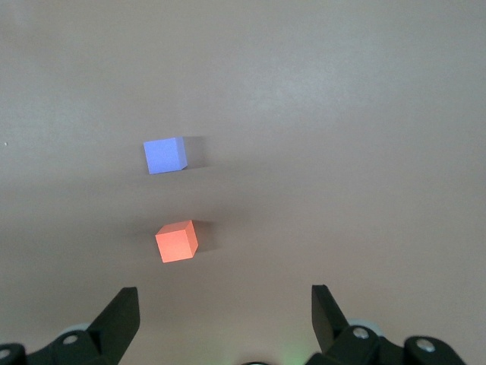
Query: Would pushing the orange block @ (176, 239) toward the gripper mean moving it leftward in the camera's view?
Result: no
Query: If the picture loses rows of pixels from its bottom, does the blue block @ (164, 153) outlast the orange block @ (176, 239)?
Result: yes
Query: From the camera's perspective, should a hand pushing the blue block @ (164, 153) sideways toward the gripper start on its right or left side?
Result: left
